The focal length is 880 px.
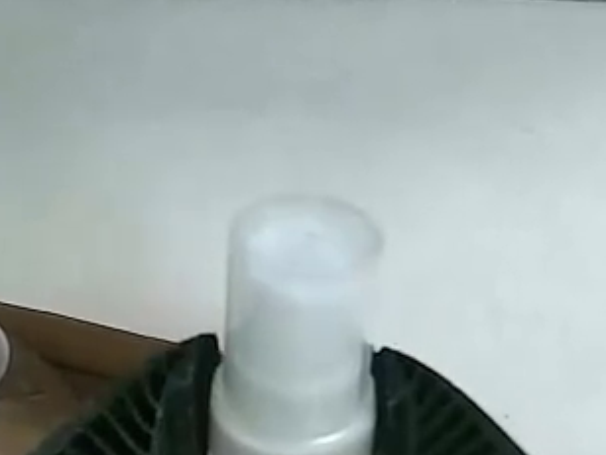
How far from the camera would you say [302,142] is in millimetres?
294

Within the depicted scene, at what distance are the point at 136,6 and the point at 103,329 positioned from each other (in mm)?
146

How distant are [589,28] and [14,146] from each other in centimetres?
19.9

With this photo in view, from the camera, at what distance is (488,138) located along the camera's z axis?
0.29 metres

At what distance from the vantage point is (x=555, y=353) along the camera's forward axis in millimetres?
256

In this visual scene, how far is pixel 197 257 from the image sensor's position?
0.28 metres

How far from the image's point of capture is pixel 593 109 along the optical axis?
0.941ft

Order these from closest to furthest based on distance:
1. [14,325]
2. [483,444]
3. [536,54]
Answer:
[483,444], [14,325], [536,54]

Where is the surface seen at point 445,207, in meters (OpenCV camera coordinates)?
(0.045, -0.006, 0.279)

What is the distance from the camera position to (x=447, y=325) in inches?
10.35

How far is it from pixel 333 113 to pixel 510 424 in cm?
11.6

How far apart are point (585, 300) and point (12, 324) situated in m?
0.16

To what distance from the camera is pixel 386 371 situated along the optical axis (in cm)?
12.7

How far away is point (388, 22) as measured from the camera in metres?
0.31

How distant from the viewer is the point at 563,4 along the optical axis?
0.30m

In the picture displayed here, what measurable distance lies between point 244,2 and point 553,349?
163 millimetres

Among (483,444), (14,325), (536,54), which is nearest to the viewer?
(483,444)

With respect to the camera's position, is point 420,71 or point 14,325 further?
point 420,71

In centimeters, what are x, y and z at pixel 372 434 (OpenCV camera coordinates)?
(1.0, 3.0, 12.8)

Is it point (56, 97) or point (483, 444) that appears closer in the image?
point (483, 444)

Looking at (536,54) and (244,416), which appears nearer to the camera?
(244,416)

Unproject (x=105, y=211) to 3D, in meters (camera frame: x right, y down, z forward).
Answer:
(-0.065, -0.005, 0.293)

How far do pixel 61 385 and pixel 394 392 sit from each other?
5.69 inches
